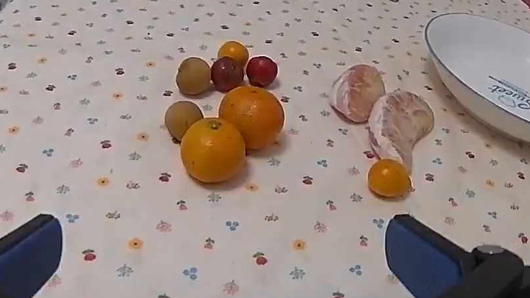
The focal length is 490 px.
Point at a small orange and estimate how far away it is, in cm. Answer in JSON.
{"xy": [210, 149], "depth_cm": 28.3}
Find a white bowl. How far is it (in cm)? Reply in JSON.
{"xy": [511, 80], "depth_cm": 44.3}
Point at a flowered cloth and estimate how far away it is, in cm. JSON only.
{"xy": [272, 259], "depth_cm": 25.4}
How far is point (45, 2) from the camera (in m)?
0.47
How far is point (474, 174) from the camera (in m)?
0.33
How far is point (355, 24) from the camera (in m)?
0.51
